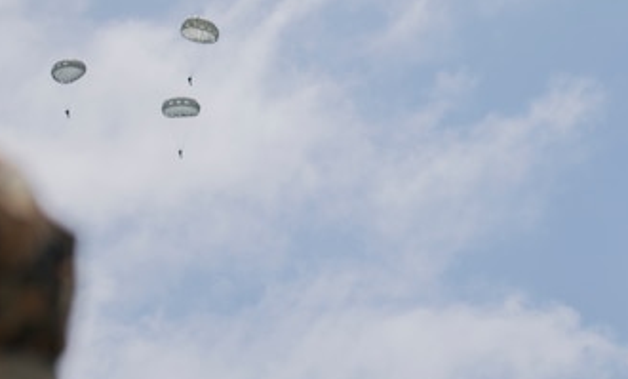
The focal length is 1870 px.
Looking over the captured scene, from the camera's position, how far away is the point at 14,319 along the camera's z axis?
495 cm

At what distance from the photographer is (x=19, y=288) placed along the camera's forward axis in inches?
195

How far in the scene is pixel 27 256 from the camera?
4.96 metres

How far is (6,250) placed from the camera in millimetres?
4950

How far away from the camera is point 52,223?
506 cm

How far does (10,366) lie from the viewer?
194 inches
